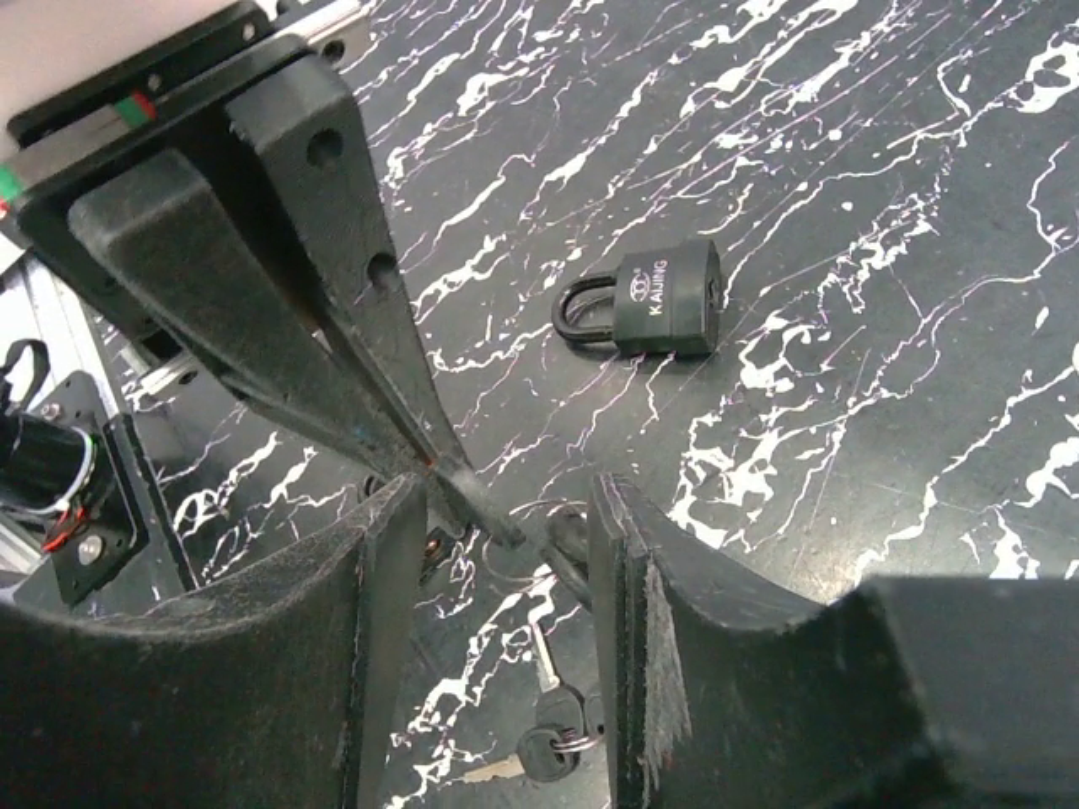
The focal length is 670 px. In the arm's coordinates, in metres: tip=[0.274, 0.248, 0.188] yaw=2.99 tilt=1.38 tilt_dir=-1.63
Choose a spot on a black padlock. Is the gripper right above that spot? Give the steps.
Black padlock: pixel (668, 290)
Going straight down, the gripper lands at: (668, 616)
Error right in the picture ~ 0.022 m
Error up in the picture ~ 0.146 m
Picture right, in the arm's axes = (cos(yaw), sin(yaw)) = (cos(2.99), sin(2.99)) = (-0.989, 0.151)
Picture up, in the arm's axes = (-sin(yaw), cos(yaw)) = (-0.151, -0.989)
Move = error right * picture right + error up * picture up = 0.022 * (-0.989, 0.151) + 0.146 * (-0.151, -0.989) = (-0.044, -0.141) m
New position = tip + move = (0.274, 0.248) + (-0.044, -0.141) = (0.230, 0.107) m
Distance to move = sqrt((-0.044)**2 + (-0.141)**2) = 0.148 m
Lined up (within 0.02 m)? 0.148 >= 0.02, so no
